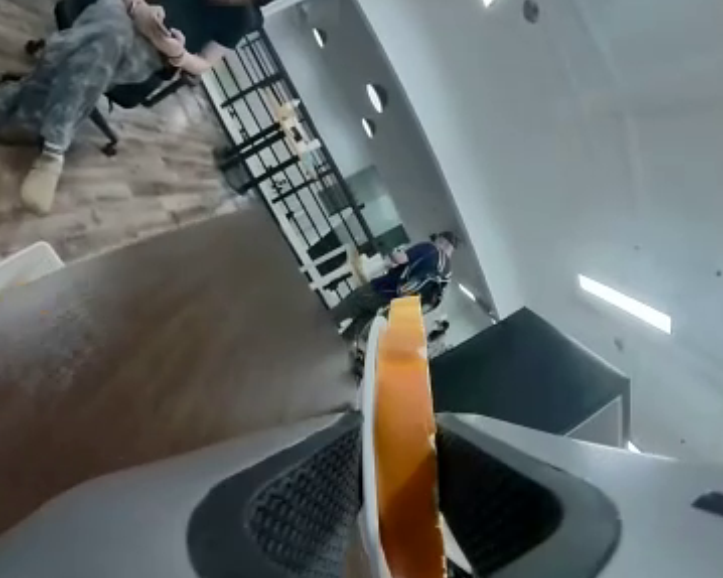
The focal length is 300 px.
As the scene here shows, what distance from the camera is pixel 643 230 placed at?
2526mm

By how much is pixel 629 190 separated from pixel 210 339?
3915 millimetres

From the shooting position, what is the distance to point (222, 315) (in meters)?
0.401

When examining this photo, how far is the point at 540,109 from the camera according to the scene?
306.8 cm

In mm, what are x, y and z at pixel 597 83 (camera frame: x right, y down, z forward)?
(2376, -2104, 2175)

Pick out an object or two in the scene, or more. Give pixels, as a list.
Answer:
- plate (373, 468)

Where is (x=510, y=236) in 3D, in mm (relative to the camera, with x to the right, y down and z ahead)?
(2085, -726, 3912)

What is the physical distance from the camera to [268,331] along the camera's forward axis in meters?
0.513

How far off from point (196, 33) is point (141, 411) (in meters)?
1.294

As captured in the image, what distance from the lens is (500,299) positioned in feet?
14.006

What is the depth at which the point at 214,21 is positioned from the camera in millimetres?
846

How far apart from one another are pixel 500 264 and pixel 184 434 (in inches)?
173.30

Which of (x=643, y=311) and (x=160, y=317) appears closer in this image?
(x=160, y=317)

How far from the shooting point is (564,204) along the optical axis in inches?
141.65

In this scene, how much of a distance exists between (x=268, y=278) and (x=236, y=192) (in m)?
2.593

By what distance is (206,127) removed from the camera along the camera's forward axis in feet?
8.823

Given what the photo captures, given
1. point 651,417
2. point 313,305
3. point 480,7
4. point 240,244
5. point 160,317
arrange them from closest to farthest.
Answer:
point 160,317
point 240,244
point 313,305
point 480,7
point 651,417

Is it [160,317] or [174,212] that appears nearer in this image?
[160,317]
